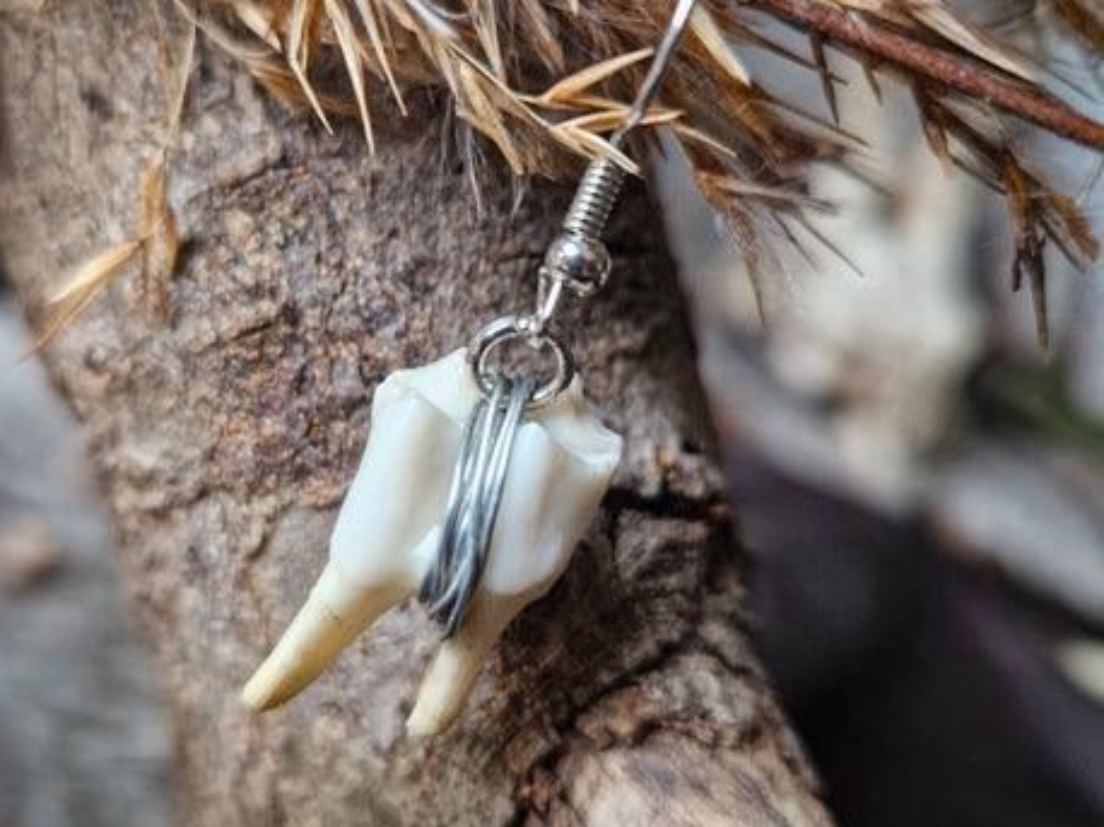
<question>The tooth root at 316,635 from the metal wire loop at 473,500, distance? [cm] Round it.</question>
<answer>1 cm.</answer>
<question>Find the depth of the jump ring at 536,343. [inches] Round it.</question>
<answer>4 in.</answer>
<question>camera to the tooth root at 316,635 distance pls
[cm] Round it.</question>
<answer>9 cm.</answer>
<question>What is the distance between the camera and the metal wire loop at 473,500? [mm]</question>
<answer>84 mm.</answer>
